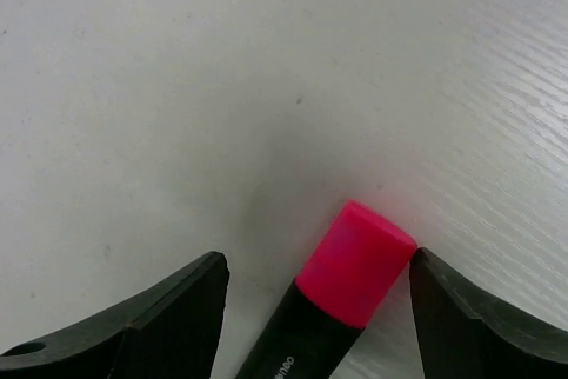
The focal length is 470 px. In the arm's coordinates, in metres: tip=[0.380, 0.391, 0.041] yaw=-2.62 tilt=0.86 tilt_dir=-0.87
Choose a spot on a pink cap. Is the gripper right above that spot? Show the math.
Pink cap: pixel (356, 265)
Spot straight below the gripper: (317, 260)
Offset right in the image ≈ 0.014 m
Offset up in the image ≈ 0.000 m
Image right, in the arm's axes = (cos(yaw), sin(yaw)) = (cos(-2.62), sin(-2.62)) = (-0.867, -0.498)
Image up, in the arm's axes = (-sin(yaw), cos(yaw)) = (0.498, -0.867)
Move = offset right · image right + offset up · image up = 0.014 · (-0.867, -0.498) + 0.000 · (0.498, -0.867) = (-0.012, -0.007) m
New position = tip + move = (0.380, 0.391) + (-0.012, -0.007) = (0.368, 0.384) m
Length of the move = √((-0.012)² + (-0.007)²) = 0.014 m
Lined up (within 0.02 m)? 0.014 < 0.02, so yes
